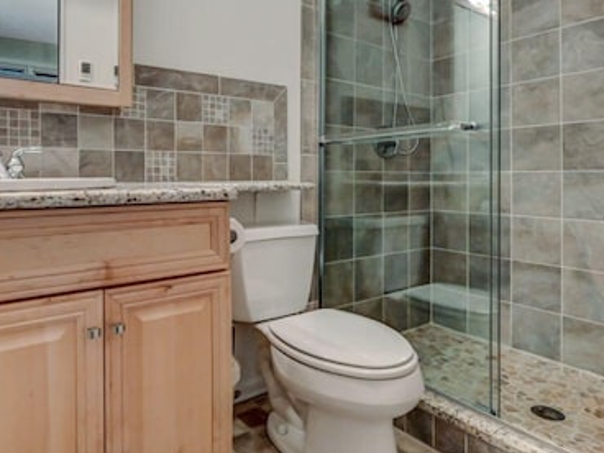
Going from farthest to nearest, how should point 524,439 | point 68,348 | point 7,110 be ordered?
point 524,439, point 7,110, point 68,348

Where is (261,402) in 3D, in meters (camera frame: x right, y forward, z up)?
(-0.18, 1.93, -0.73)

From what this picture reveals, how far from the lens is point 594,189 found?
2.05 metres

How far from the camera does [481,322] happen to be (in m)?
1.71

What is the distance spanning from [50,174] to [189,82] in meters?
0.61

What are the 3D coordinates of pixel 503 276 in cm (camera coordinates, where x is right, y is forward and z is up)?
(101, 238, -24)

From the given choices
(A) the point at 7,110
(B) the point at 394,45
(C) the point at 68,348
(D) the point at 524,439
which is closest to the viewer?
(C) the point at 68,348

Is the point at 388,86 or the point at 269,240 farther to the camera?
the point at 388,86

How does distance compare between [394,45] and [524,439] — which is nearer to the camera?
[524,439]

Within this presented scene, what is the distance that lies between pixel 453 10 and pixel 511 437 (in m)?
1.52

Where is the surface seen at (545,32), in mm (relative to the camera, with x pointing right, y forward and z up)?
(1150, 2103, 937)

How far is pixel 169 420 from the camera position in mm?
1074

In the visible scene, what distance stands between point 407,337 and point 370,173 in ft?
2.44

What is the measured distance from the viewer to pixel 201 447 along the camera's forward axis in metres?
1.14

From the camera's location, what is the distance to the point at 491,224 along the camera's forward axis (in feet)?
5.27

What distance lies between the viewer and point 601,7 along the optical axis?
76.0 inches

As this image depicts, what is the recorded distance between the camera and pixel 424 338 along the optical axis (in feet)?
6.43

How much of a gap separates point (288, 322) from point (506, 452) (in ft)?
2.48

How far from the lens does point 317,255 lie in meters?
2.11

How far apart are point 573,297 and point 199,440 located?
1.81m

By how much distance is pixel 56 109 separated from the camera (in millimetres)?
1302

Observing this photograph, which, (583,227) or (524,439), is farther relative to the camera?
(583,227)

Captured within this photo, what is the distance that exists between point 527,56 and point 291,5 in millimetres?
1196
